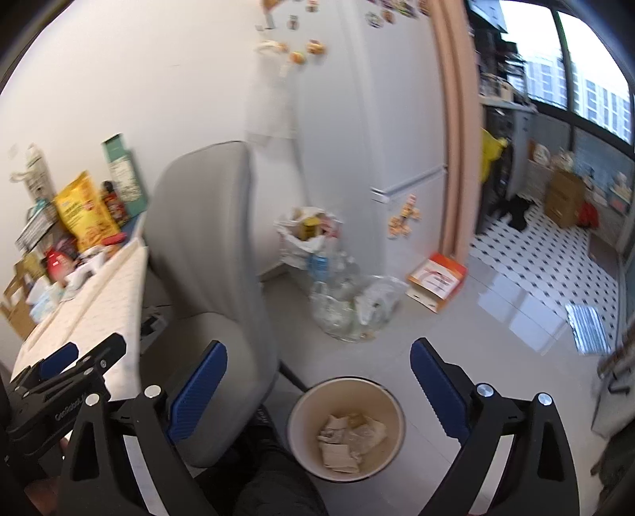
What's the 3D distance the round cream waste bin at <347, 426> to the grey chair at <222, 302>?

0.505 m

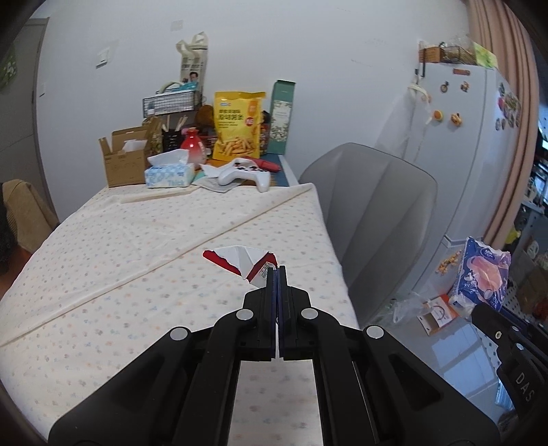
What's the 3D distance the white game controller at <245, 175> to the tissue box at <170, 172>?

0.220 m

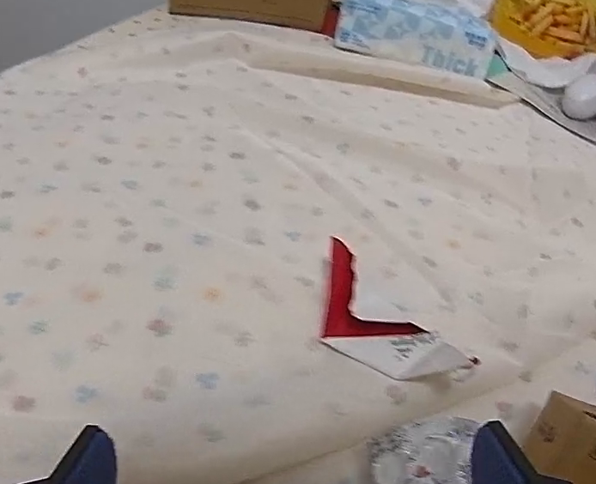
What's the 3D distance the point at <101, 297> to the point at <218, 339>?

0.049 m

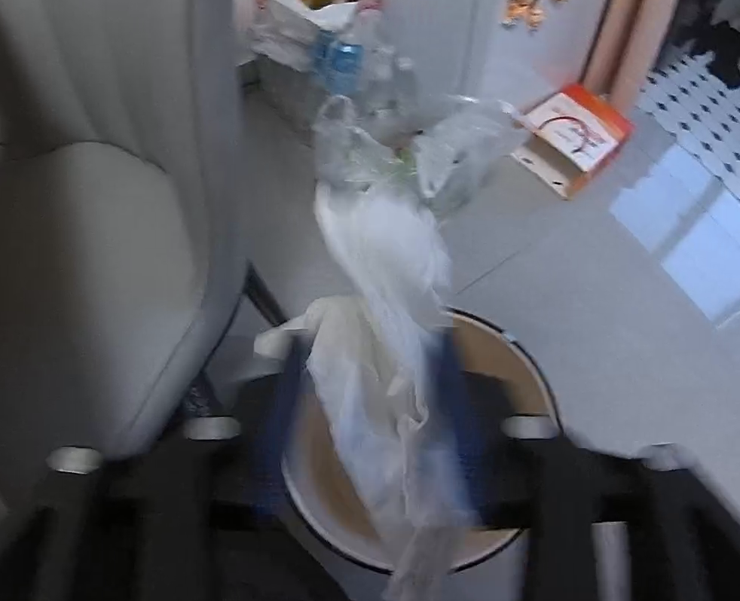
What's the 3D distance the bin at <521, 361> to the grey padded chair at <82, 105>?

0.571 m

